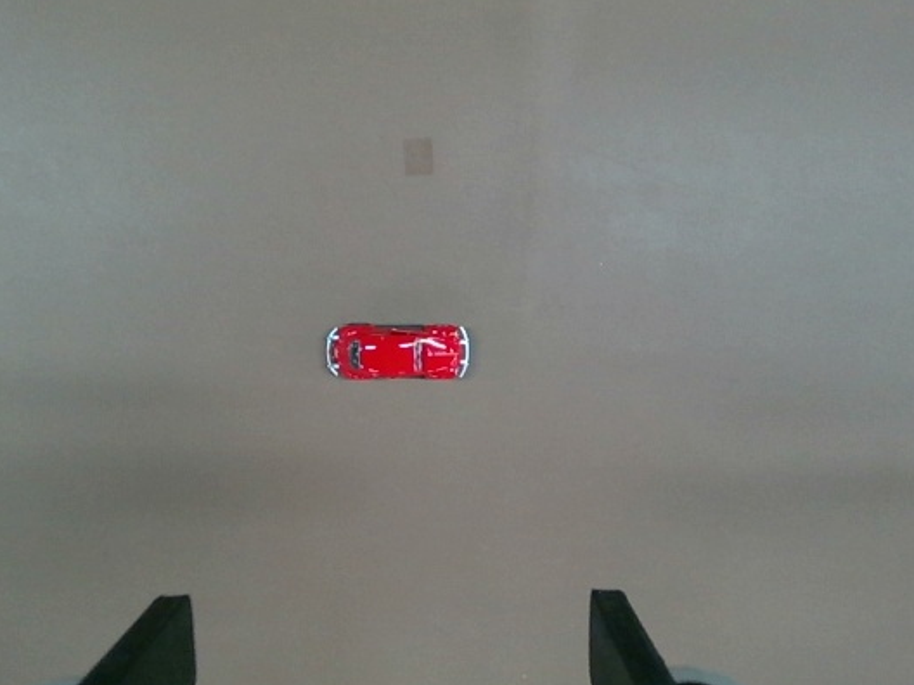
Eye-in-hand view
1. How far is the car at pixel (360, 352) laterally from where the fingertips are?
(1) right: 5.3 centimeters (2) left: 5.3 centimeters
(2) left: 5.3 centimeters
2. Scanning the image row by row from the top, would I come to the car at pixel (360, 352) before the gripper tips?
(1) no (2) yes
(2) yes
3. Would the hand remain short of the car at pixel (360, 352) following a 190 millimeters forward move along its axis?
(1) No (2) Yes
(2) Yes
